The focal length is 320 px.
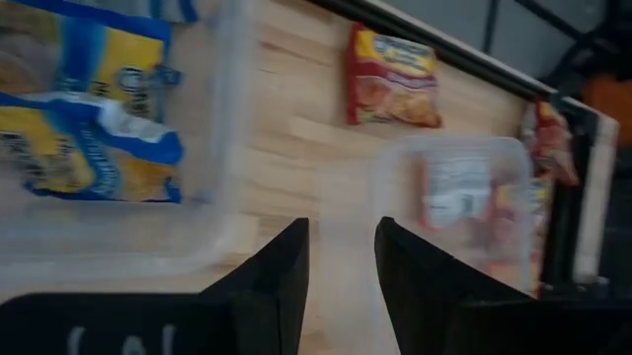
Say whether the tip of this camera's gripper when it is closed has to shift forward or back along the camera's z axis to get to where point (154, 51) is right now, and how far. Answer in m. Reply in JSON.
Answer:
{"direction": "forward", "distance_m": 0.101}

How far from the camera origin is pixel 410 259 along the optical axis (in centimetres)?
7.5

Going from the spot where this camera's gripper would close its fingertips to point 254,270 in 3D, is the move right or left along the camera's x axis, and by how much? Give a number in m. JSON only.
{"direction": "left", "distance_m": 0.024}

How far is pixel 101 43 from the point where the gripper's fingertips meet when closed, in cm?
19.9

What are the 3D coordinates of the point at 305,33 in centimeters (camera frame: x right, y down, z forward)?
(-1.4, -17.0, 36.7)

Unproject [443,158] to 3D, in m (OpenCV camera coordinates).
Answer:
(0.169, -0.030, 0.429)

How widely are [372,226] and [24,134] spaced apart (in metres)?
0.354

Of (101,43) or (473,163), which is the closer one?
(101,43)

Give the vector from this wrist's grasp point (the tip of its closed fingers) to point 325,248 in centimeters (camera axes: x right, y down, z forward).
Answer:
(-0.1, 6.4, 28.5)

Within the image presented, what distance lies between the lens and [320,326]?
0.398m

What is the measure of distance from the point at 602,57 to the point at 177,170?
2740 mm

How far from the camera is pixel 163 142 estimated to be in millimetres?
246

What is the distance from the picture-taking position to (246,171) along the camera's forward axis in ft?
1.141

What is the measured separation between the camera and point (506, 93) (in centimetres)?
52.9

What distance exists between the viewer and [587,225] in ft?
2.087

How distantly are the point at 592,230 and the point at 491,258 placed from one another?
0.297 m

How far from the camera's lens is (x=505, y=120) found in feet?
1.742

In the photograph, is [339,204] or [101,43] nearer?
[101,43]

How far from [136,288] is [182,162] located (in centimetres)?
13.0

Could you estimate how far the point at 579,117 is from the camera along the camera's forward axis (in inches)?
23.28

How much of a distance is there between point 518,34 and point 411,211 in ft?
6.664

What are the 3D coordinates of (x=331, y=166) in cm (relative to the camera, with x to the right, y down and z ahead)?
(1.6, -1.8, 39.3)

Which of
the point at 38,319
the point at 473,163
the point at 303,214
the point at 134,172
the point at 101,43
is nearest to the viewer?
the point at 38,319

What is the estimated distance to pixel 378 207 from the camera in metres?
0.426

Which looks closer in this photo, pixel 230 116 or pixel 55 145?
pixel 55 145

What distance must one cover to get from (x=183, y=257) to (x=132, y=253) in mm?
46

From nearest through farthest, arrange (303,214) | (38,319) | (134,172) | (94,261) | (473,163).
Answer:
(38,319)
(134,172)
(94,261)
(303,214)
(473,163)
